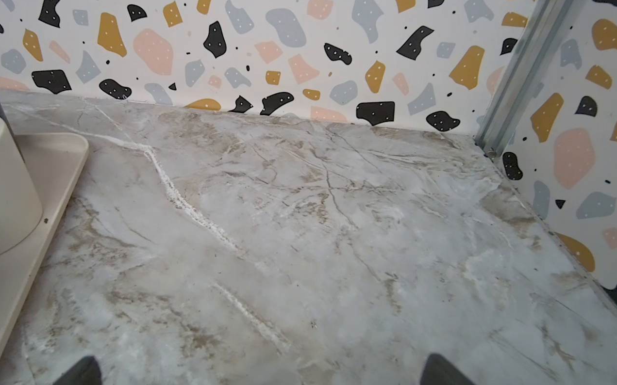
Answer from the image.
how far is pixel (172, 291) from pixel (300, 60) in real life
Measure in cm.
Close to 34.0cm.
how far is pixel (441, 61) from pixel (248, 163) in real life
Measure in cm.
Close to 28.9cm.
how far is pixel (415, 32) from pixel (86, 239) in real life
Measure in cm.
Close to 43.2cm.
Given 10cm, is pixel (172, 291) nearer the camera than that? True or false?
false
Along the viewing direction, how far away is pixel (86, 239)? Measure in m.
0.242m, roughly.
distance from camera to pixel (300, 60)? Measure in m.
The depth is 0.451m.
